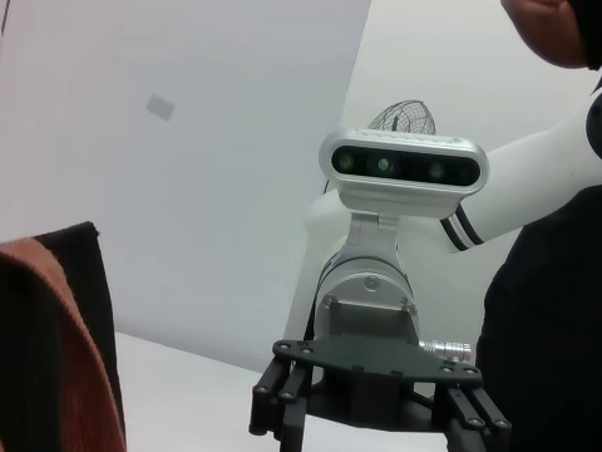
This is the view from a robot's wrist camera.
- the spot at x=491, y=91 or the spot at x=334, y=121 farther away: The spot at x=491, y=91
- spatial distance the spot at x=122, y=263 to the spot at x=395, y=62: 1.804 metres
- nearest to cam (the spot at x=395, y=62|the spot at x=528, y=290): The spot at x=528, y=290
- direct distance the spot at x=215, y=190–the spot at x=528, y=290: 0.412 metres
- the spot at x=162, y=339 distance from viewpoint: 0.906 metres
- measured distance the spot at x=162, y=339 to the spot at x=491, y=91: 1.897 metres
